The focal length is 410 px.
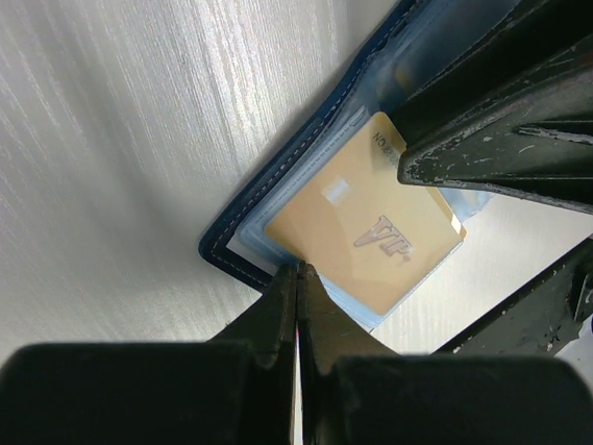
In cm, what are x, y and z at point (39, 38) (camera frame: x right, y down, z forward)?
(-5.5, -4.0, 8.6)

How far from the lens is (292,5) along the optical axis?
0.365ft

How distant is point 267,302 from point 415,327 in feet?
0.478

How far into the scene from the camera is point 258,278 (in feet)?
0.471

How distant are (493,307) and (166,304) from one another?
8.76 inches

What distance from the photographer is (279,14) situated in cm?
11.1

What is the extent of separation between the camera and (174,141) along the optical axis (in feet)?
0.364

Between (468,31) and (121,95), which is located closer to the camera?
(121,95)

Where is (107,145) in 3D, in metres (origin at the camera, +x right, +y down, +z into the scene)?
(-0.048, -0.020, 0.102)

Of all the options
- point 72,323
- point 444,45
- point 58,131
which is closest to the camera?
point 58,131

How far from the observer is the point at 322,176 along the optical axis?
134 millimetres

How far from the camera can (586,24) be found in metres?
0.112

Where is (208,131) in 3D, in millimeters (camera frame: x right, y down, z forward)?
(-25, -26, 115)

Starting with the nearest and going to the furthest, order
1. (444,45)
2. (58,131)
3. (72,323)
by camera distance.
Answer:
(58,131) < (72,323) < (444,45)

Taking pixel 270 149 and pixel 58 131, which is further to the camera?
pixel 270 149

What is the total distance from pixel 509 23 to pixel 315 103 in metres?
0.061

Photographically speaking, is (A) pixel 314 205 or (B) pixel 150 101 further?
(A) pixel 314 205

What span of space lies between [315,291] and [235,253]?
0.112 feet

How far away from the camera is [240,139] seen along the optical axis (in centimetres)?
12.1

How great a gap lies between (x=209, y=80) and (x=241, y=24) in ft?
0.055

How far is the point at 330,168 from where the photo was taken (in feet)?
0.440

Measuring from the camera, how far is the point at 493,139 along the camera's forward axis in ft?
0.374

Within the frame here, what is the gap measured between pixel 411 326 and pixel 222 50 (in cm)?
17.4
